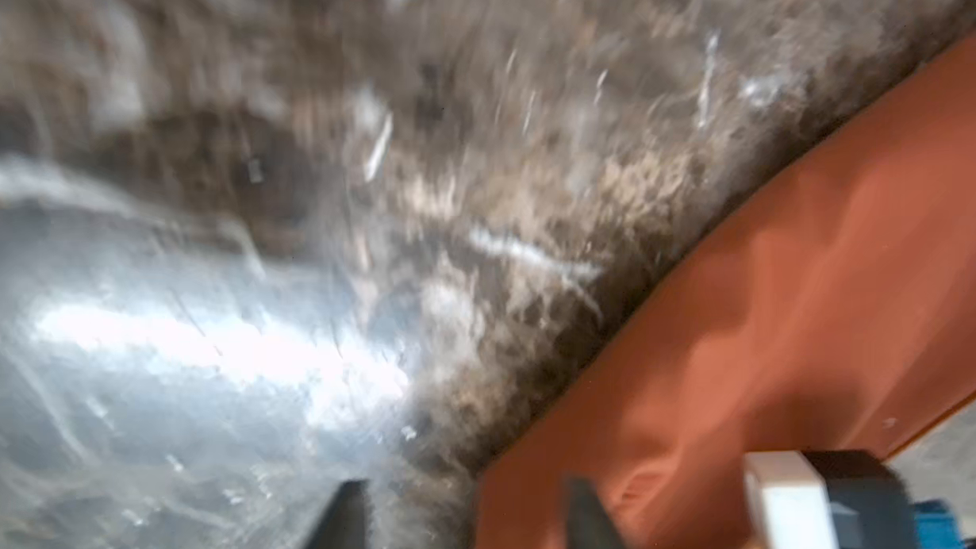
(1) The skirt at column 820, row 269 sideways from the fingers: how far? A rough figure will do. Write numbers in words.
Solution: Eleven centimetres right
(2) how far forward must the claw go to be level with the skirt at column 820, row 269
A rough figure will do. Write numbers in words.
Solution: Eight centimetres
